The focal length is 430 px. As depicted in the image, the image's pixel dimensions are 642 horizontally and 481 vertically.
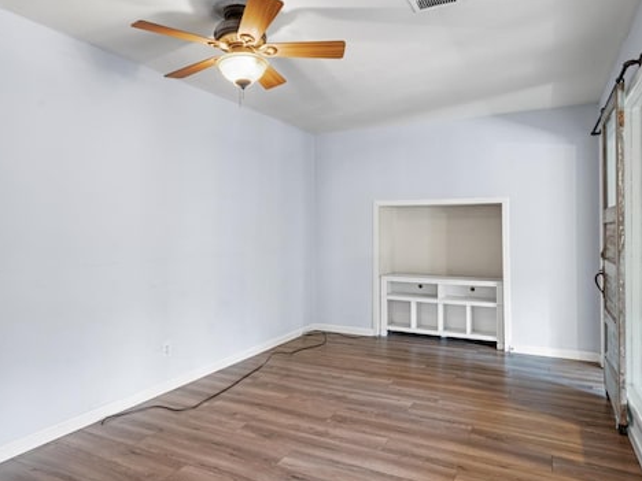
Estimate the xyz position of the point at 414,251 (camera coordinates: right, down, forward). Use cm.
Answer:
(127, 15, 578)

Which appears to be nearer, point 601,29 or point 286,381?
point 601,29

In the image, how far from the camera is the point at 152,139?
3.47 metres

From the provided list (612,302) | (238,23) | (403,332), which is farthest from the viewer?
(403,332)

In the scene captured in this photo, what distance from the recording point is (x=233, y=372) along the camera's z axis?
405cm

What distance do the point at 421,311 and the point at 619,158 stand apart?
3296 mm

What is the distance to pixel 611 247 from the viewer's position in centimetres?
309

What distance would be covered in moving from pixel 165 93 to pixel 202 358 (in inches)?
92.5

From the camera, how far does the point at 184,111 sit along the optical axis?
376cm

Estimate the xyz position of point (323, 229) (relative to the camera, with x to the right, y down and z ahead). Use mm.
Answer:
(29, -147, 5754)

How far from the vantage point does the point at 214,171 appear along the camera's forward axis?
4.11 m

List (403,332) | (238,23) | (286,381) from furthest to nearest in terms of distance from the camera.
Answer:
(403,332)
(286,381)
(238,23)

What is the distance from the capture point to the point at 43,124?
2.72m

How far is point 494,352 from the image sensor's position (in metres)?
4.63

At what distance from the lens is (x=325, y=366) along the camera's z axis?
13.8 ft

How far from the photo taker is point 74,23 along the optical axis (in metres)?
2.70

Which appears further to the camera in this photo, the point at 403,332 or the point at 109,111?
the point at 403,332

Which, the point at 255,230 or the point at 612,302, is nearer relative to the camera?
the point at 612,302

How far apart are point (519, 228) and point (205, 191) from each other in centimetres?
332

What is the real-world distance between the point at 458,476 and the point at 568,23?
281 cm

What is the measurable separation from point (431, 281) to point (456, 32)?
3.03m

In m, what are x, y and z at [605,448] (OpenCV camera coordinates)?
(1.70, 1.25, 2.55)

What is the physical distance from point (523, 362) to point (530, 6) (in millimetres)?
3251
